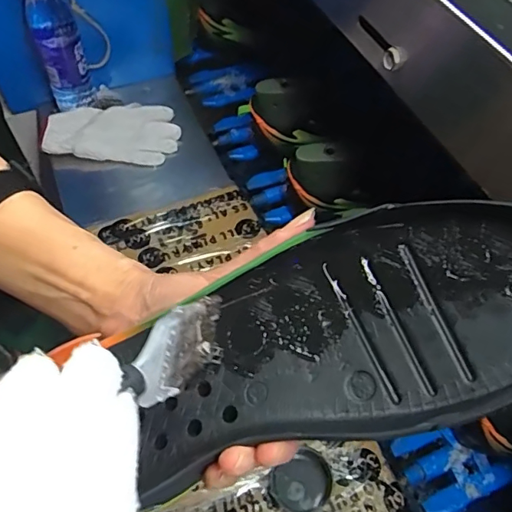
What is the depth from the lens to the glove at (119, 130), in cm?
75.5
